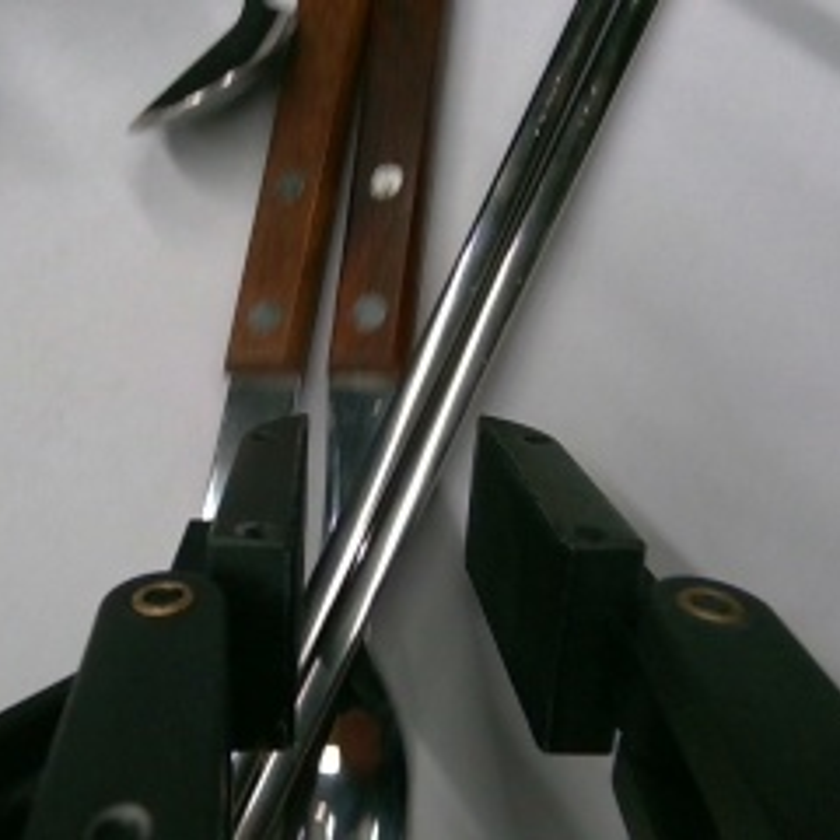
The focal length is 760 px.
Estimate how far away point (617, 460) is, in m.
0.118
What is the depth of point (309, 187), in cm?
13.9
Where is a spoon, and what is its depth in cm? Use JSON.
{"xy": [250, 43], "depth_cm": 15.6}
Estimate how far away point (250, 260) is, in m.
0.138
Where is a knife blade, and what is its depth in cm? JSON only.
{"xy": [302, 166], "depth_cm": 14.2}
